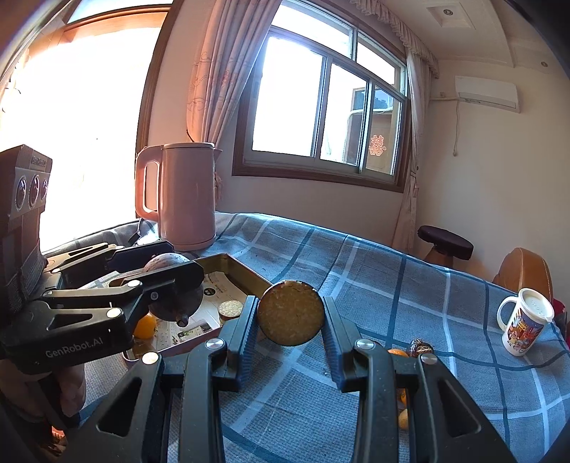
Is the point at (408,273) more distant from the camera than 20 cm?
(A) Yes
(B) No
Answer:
A
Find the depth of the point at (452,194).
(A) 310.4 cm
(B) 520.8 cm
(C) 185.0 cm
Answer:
C
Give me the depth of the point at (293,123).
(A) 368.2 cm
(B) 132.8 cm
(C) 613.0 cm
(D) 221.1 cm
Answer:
B
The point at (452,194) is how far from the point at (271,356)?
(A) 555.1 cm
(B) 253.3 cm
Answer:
B
